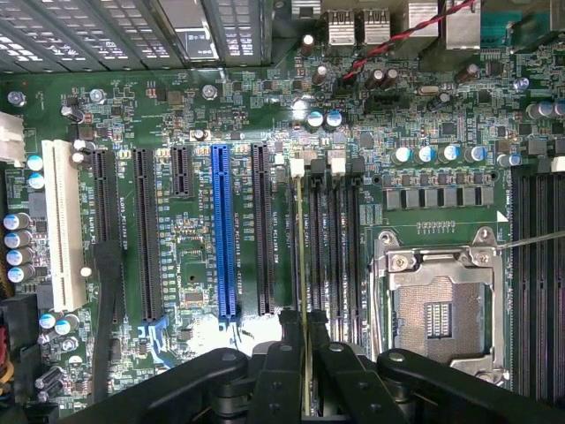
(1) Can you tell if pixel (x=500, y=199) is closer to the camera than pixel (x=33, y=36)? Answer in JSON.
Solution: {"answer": false}
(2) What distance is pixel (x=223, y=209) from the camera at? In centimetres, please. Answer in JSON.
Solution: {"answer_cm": 18.3}
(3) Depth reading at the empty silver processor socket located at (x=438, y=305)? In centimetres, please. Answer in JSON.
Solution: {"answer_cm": 19.2}
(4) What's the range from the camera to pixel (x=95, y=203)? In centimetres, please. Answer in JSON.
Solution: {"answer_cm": 18.3}
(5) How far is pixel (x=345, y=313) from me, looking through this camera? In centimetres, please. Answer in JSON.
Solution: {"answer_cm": 19.1}
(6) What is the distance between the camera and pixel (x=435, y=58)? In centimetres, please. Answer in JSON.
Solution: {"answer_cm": 17.5}
